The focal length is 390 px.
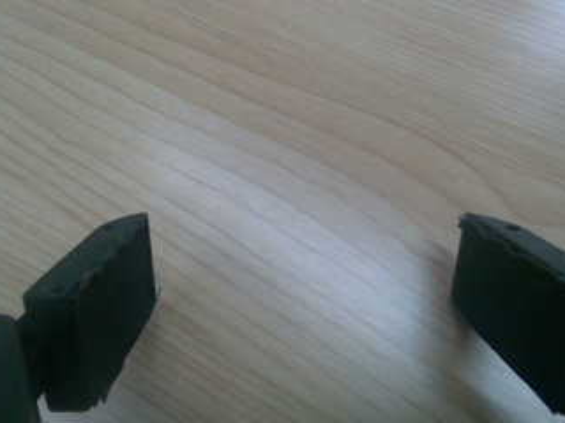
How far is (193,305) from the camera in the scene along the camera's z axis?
0.346ft

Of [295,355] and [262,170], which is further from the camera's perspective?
[262,170]

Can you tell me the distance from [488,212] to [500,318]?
46 millimetres

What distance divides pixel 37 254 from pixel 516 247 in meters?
0.124

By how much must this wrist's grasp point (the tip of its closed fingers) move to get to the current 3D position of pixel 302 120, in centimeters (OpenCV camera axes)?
(0.2, -3.7, 1.6)

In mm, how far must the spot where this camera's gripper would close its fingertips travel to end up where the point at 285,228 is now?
5

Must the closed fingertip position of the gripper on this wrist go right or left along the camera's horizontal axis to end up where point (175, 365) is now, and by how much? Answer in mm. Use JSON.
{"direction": "left", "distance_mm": 33}

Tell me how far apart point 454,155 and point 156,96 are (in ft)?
0.336

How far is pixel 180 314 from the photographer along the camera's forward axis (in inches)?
4.11

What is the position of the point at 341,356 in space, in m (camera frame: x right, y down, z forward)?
(0.015, 0.037, 0.099)

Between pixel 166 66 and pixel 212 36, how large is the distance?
2.2cm

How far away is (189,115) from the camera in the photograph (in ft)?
0.430

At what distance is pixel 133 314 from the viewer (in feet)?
0.258

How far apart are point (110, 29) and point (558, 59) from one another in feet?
0.545

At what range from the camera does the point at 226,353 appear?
100 mm

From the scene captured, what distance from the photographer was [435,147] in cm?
12.3

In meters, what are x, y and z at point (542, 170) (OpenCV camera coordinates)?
(0.079, -0.013, 0.118)

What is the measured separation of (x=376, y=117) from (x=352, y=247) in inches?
1.84

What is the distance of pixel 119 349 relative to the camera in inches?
2.85

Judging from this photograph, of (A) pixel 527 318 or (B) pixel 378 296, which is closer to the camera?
(A) pixel 527 318

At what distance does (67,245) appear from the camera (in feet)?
0.373

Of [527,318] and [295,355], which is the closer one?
[527,318]

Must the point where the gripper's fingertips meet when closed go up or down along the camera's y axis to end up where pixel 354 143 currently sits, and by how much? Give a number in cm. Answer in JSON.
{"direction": "up", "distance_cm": 2.8}

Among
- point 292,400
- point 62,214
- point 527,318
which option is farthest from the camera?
point 62,214

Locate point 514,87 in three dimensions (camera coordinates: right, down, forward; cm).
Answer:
(7.8, -4.2, 13.1)

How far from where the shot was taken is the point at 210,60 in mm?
141

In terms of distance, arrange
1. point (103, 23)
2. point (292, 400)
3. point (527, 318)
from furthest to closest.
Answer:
point (103, 23), point (292, 400), point (527, 318)
